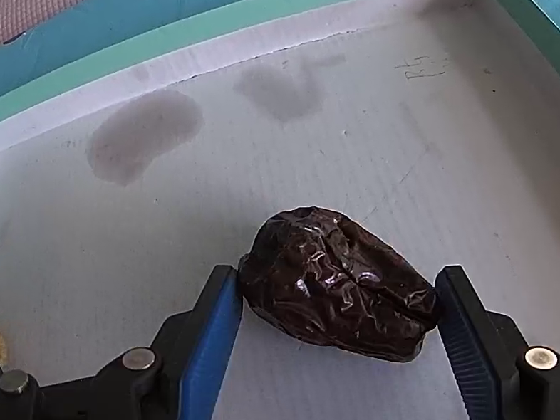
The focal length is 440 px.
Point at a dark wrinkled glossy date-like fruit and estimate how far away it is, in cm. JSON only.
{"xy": [340, 294], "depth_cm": 10.6}
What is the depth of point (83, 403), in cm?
6.6
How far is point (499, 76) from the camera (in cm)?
17.8
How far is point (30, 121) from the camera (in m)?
0.19
